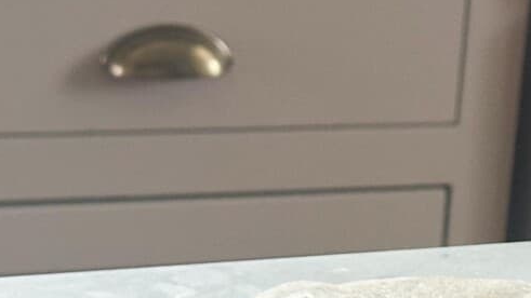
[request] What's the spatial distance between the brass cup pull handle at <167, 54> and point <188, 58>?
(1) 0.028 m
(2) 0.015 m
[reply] (2)
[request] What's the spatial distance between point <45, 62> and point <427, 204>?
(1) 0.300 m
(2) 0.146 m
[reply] (1)
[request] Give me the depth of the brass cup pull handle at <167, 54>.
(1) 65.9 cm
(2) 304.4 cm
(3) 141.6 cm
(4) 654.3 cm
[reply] (3)
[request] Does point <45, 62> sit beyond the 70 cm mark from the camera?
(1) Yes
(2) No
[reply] (1)
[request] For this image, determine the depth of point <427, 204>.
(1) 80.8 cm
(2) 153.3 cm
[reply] (2)
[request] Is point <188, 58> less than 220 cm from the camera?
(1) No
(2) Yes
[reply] (2)
